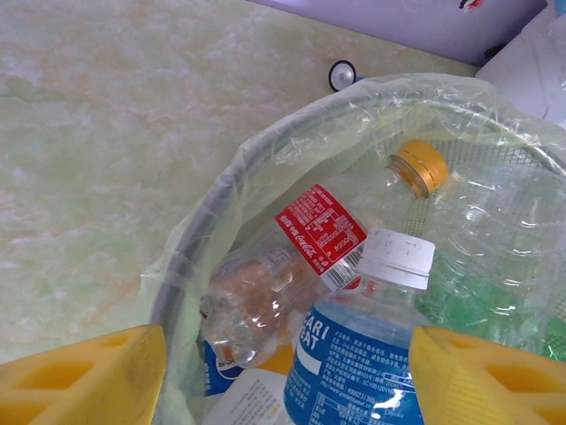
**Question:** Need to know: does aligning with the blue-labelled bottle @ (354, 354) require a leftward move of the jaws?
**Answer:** Nope

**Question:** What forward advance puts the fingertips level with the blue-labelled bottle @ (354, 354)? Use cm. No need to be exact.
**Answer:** 2 cm

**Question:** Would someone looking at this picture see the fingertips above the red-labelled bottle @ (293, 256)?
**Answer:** Nope

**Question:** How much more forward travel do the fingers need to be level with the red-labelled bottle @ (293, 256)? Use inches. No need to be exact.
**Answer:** 3 in

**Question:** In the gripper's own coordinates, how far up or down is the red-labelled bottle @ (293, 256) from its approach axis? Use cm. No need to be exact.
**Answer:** 4 cm down

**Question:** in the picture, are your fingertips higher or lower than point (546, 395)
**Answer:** Higher

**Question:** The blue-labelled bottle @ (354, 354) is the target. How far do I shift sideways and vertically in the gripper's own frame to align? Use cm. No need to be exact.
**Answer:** 3 cm right, 4 cm down

